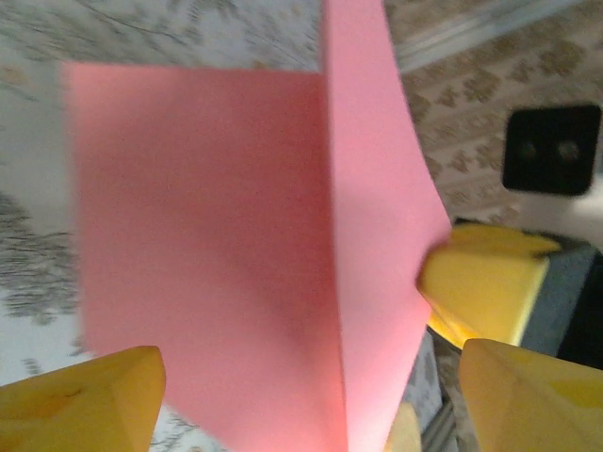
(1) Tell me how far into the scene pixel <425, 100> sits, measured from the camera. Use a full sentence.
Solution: Pixel <425, 100> lies at roughly 31.1 in from the camera.
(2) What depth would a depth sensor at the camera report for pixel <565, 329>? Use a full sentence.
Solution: From the lens, pixel <565, 329> is about 5.4 in away.
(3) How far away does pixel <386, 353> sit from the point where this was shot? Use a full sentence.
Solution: From where the picture was taken, pixel <386, 353> is about 5.0 in away.
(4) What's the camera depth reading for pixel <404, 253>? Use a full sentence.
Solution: The range from the camera to pixel <404, 253> is 4.7 in.
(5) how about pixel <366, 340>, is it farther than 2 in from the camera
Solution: yep
